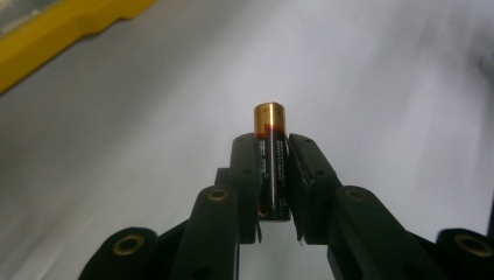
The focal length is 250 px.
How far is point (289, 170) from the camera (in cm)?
9.1
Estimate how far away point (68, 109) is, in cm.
14.4
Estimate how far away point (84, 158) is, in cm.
13.8
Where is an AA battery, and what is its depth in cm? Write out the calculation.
Location: (269, 131)
Edge pixels: (268, 103), (275, 219)
Apparent size = sqrt((275 - 268)^2 + (219 - 103)^2) = 116 px
True size: about 4.2 cm
Depth = focal length * true size / apparent size = 250 * 4.2 / 116 = 9.1 cm
